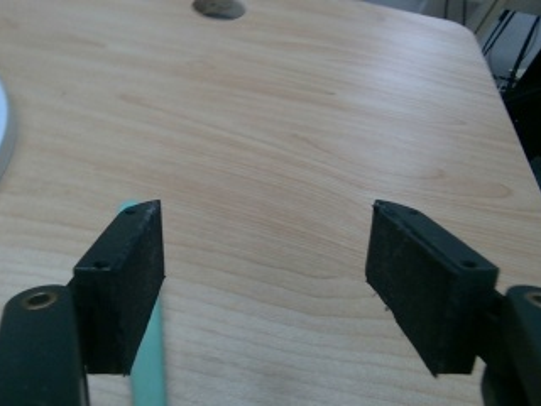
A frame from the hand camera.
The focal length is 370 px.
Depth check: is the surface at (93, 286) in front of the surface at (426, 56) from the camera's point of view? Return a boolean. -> True
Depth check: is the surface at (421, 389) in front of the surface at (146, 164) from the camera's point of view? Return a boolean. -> True
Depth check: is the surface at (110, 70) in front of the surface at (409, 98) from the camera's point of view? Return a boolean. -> True
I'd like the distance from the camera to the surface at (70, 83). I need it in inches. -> Roughly 9.2in
